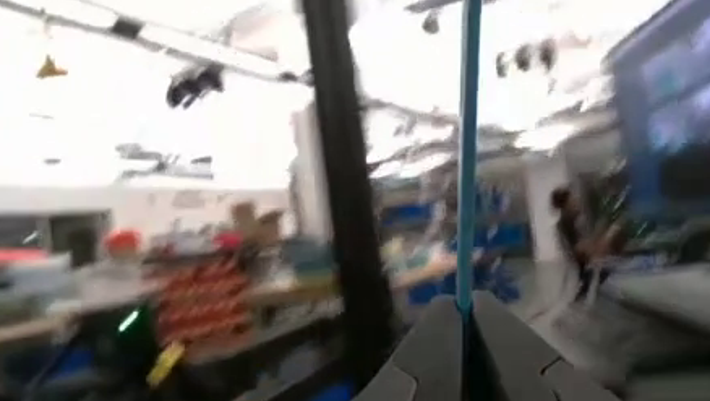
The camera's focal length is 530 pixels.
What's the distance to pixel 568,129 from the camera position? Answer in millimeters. Depth: 4327 millimeters.
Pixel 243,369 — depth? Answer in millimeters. Roughly 571 millimeters from the viewpoint.
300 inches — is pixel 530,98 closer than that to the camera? Yes
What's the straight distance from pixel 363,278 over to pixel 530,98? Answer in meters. 4.309 meters or so.
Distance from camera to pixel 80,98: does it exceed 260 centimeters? Yes
